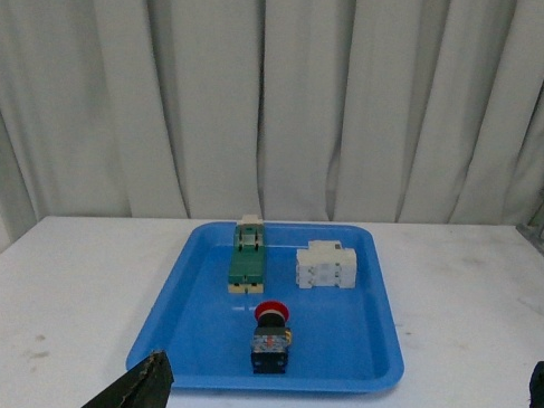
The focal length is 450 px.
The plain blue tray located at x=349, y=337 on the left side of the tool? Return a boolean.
False
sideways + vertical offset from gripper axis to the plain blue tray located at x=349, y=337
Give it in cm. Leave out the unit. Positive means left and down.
(-4.5, 25.7)
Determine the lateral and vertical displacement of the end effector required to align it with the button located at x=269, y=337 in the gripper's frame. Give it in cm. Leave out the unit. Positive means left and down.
(4.1, 22.1)
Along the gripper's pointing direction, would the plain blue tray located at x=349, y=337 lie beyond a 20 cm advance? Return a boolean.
True
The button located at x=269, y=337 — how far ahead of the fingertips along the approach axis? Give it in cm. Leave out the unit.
27.8
